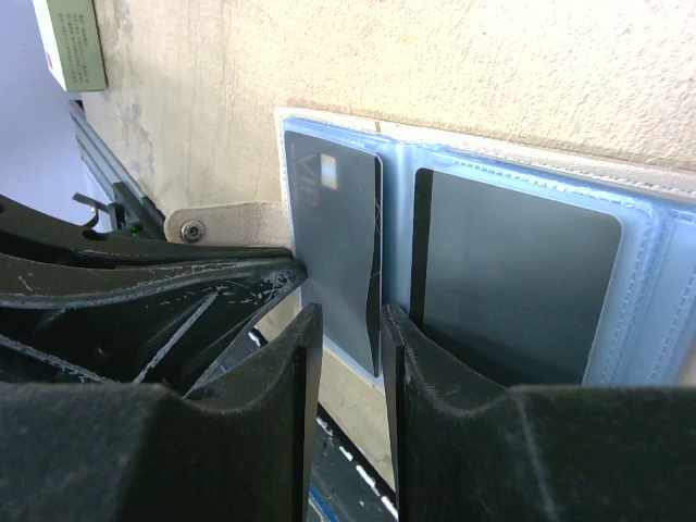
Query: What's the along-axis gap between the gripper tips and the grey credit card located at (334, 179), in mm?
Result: ~34 mm
